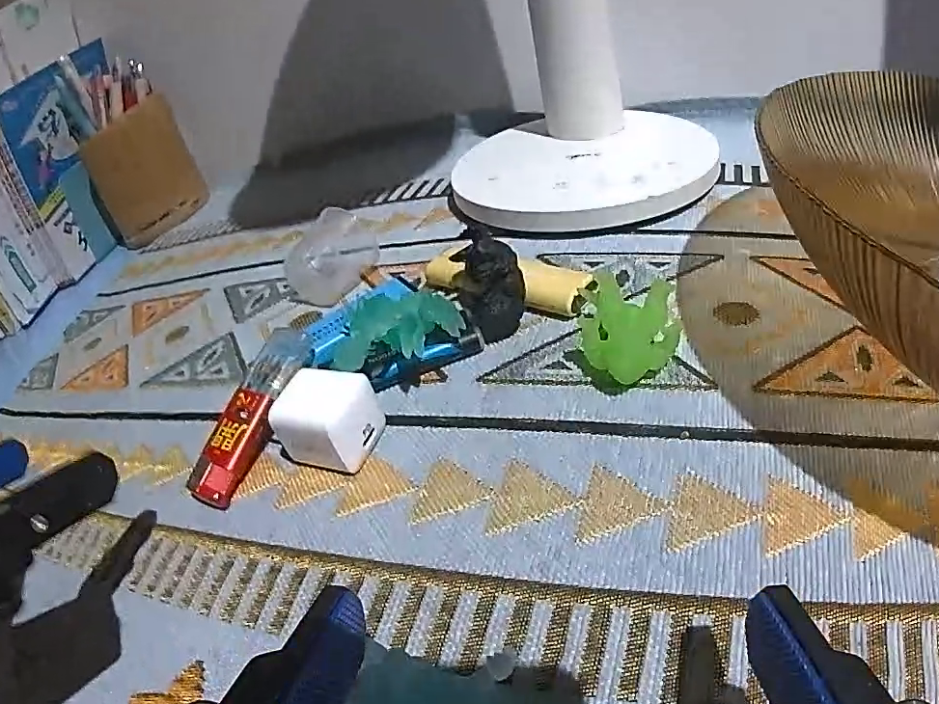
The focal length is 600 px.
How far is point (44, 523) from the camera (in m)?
0.124
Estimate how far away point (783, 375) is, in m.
0.200
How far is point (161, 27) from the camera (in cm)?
35.3
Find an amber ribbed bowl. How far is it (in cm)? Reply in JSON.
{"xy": [873, 160], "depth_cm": 24.7}
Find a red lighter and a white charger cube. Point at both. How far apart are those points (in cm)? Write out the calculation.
Red lighter: at (241, 434), depth ≈ 20.1 cm
White charger cube: at (327, 417), depth ≈ 18.2 cm
Gap in the image plane ≈ 4.4 cm
Depth gap = 20.1 − 18.2 = 1.9 cm
Total distance = √(gap in the image plane² + depth gap²) = √(4.4² + 1.9²) = 4.8 cm
